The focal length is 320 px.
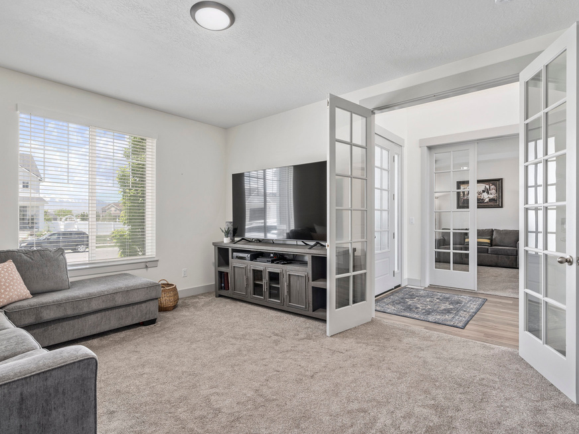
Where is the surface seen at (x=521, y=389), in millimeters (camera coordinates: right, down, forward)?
(1474, 1100, 2026)

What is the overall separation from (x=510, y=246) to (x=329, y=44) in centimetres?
640

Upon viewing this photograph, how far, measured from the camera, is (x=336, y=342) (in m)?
2.82

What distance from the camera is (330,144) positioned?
297cm

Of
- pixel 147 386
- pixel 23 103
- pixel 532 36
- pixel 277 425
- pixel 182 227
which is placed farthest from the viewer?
pixel 182 227

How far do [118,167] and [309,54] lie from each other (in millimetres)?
2618

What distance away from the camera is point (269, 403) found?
1885 millimetres

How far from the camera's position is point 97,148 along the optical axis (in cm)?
368

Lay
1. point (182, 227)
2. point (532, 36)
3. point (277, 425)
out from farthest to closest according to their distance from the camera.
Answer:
point (182, 227) → point (532, 36) → point (277, 425)

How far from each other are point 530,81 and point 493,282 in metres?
3.86

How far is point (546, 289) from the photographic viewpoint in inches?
86.8

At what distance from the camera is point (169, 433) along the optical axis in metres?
1.61

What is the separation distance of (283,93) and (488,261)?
592cm

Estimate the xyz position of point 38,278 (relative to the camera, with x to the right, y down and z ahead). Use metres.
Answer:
(-2.24, 0.55, 2.81)

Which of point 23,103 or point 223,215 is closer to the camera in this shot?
point 23,103

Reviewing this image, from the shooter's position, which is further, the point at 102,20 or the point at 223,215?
the point at 223,215

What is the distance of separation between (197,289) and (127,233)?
4.17 ft

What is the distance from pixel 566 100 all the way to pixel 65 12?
133 inches

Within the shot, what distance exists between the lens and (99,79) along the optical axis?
10.7ft

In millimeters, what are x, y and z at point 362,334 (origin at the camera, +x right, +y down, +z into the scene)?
(685, 1104, 2976)

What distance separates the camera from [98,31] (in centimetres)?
243

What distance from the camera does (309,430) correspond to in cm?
164

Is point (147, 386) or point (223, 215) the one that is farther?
point (223, 215)
